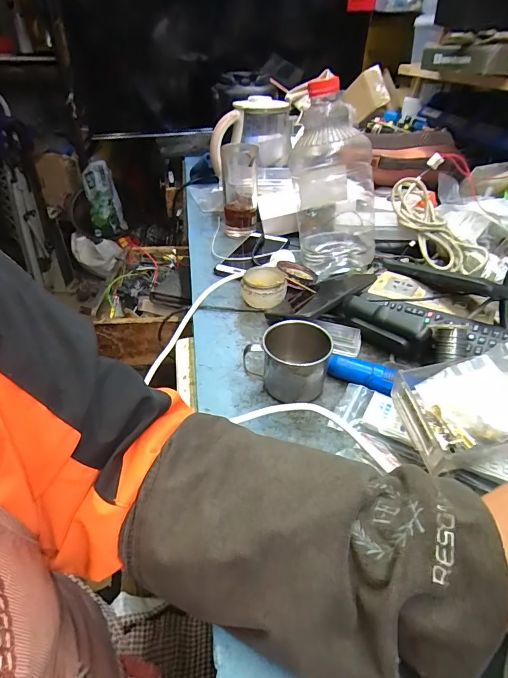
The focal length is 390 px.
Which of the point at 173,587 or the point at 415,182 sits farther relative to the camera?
the point at 415,182

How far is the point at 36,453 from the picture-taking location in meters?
0.221

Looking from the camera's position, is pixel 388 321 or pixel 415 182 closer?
pixel 388 321

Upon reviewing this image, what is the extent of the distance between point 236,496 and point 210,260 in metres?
0.486

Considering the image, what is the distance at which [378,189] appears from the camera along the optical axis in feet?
2.453

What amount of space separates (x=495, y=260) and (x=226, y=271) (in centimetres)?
40.5

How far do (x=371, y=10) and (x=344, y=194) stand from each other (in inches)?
25.85

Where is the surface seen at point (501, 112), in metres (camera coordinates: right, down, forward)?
(0.457, -0.419, 0.709)

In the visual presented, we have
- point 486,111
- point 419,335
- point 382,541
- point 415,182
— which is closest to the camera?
point 382,541

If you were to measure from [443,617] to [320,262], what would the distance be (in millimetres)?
492

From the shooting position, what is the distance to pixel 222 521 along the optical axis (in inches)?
8.90

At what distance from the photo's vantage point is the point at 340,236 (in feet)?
2.081

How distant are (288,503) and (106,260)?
1.772m

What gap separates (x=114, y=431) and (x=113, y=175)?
2005 millimetres

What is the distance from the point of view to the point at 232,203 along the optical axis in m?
0.741

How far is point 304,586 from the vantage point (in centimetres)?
20.5

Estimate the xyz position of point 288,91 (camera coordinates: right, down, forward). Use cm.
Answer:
(10.1, -72.4, 112.0)

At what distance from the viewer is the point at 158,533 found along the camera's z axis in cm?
23.6

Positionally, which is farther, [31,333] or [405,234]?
[405,234]

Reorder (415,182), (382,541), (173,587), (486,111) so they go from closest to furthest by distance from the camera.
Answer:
(382,541)
(173,587)
(415,182)
(486,111)

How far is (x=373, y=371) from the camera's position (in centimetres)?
41.3

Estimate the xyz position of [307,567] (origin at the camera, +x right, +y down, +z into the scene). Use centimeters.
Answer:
(2.7, 11.7, 20.5)

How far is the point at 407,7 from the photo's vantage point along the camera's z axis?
82.7 cm
